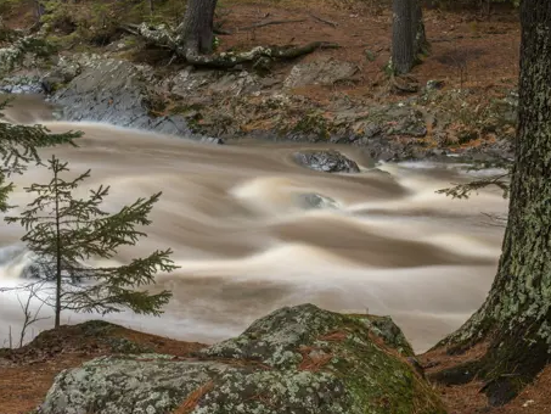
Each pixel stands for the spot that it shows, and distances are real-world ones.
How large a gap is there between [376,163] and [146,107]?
244 inches

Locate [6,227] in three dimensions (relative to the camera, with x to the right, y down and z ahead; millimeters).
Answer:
(-3611, 273, 12254)

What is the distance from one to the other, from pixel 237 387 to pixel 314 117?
637 inches

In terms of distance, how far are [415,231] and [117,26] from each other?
15.9 metres

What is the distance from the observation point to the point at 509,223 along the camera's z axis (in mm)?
6072

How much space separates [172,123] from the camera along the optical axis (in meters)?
20.2

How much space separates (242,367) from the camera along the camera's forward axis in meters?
4.31

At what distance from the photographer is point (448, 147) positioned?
59.2 ft

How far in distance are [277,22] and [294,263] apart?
633 inches

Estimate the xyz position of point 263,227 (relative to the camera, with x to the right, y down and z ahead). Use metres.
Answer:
(-0.18, 0.31, 13.64)

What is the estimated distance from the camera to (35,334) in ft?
30.7

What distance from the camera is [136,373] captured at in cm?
433

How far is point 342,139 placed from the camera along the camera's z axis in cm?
1910

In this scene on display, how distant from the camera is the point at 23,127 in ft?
23.4

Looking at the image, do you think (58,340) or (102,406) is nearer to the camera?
(102,406)

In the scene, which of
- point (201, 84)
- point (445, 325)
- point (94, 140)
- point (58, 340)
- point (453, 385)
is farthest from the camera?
point (201, 84)

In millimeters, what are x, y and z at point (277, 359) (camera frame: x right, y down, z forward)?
(12, 760, 4442)

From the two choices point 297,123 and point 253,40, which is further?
point 253,40

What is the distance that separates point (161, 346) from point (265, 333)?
278 cm

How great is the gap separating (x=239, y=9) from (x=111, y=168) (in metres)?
14.1

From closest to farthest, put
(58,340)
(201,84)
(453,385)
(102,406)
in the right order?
(102,406) < (453,385) < (58,340) < (201,84)

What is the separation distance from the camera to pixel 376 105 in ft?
66.0
